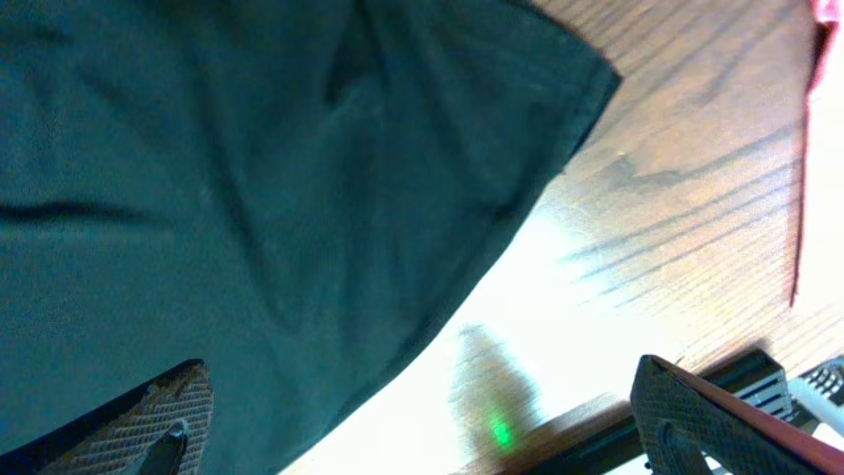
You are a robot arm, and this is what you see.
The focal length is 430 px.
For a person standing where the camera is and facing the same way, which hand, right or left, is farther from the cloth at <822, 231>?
left
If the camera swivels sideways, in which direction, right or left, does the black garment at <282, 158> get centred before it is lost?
left
